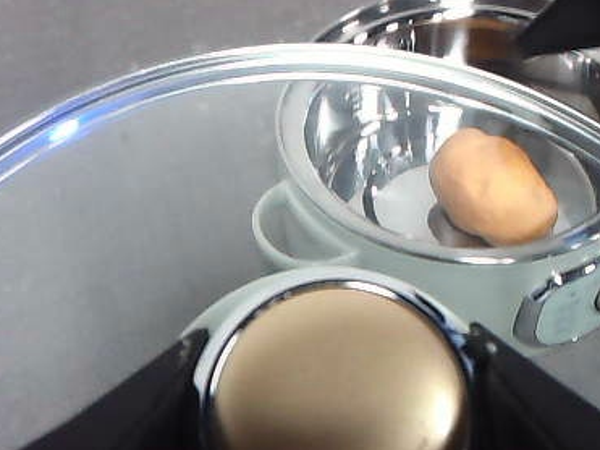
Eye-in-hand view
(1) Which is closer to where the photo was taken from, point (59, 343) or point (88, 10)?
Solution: Point (59, 343), I think.
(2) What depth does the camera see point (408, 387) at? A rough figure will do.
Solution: Its depth is about 10 cm.
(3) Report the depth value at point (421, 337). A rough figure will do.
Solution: 11 cm from the camera.
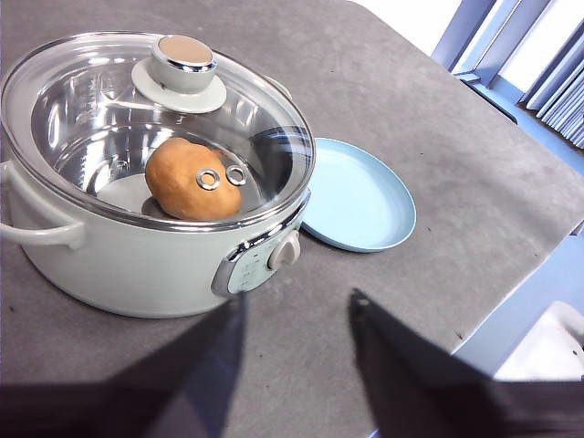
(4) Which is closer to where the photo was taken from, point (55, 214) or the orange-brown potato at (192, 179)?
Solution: Point (55, 214), I think.
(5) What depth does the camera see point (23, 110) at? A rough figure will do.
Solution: Its depth is about 30 cm.
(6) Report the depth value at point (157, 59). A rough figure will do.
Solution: 29 cm from the camera.
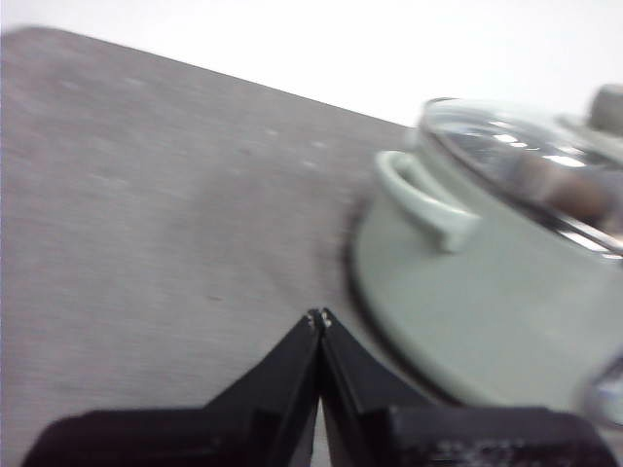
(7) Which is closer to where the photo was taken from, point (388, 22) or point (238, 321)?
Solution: Point (238, 321), I think.
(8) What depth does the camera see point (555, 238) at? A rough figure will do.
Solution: Its depth is about 21 cm.
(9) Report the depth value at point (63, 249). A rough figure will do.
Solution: 29 cm from the camera.
